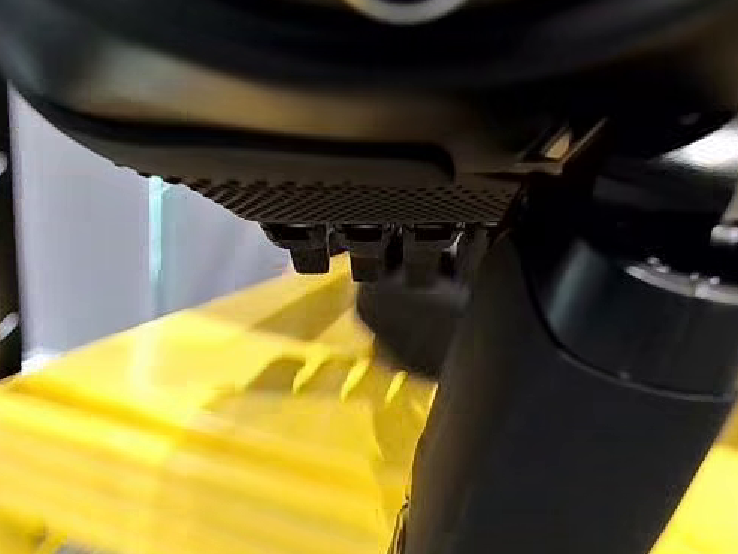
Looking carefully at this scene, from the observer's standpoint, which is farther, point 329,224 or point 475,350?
point 329,224

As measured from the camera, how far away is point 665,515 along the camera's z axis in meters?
0.06

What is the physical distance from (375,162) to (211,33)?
0.02 metres

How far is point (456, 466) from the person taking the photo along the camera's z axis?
0.07m

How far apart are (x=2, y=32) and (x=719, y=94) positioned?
0.08 m

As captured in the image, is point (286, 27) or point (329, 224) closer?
point (286, 27)

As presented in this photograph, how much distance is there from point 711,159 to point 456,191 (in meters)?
0.04

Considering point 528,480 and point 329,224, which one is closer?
point 528,480

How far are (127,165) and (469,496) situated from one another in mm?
71

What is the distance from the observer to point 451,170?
0.07m

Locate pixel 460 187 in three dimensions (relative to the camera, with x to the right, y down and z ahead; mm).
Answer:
(15, -14, 73)

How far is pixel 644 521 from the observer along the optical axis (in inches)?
2.20

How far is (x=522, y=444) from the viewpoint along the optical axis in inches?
2.29

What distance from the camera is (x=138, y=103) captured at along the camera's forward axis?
0.190 ft

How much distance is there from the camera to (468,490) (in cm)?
6.4

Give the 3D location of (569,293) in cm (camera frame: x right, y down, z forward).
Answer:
(2.3, 0.2, 5.1)

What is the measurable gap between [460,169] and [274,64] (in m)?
0.03

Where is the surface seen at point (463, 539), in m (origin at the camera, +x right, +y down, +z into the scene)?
(0.015, 0.041, 0.067)

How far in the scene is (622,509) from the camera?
5.6 centimetres

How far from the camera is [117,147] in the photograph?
0.06 m
